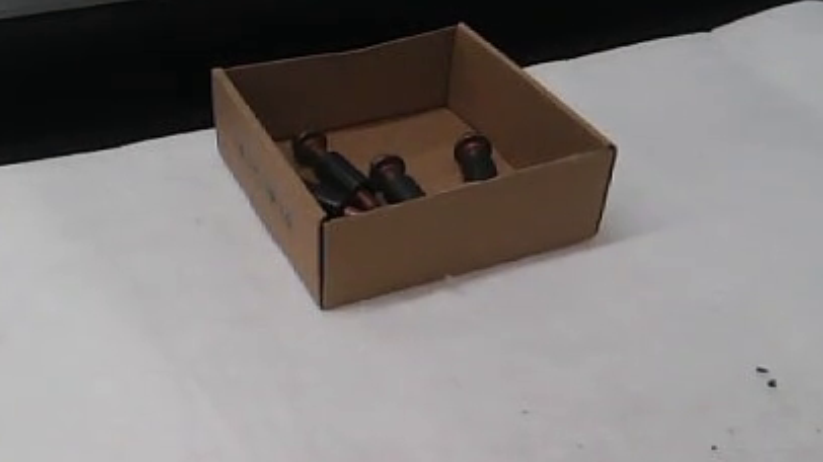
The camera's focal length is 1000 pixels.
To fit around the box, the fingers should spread 16.8 centimeters.
